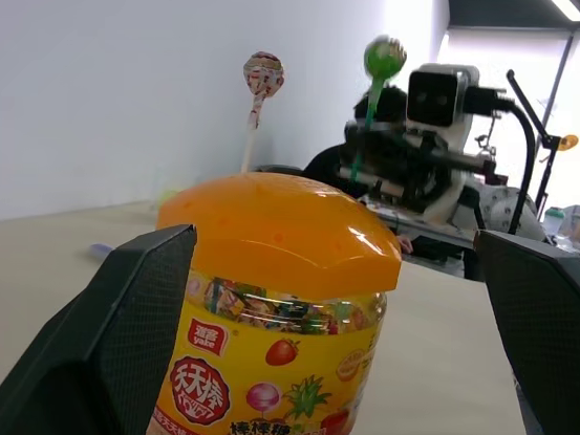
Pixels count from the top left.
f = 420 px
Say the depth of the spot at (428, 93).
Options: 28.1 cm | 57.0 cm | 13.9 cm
28.1 cm
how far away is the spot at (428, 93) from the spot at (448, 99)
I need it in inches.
0.6 in.
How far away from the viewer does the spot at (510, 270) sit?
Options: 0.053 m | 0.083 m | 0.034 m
0.083 m
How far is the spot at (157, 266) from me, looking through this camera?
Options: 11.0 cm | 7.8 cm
7.8 cm
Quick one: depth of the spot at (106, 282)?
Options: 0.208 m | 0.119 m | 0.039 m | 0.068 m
0.068 m
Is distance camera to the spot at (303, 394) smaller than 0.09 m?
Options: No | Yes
No
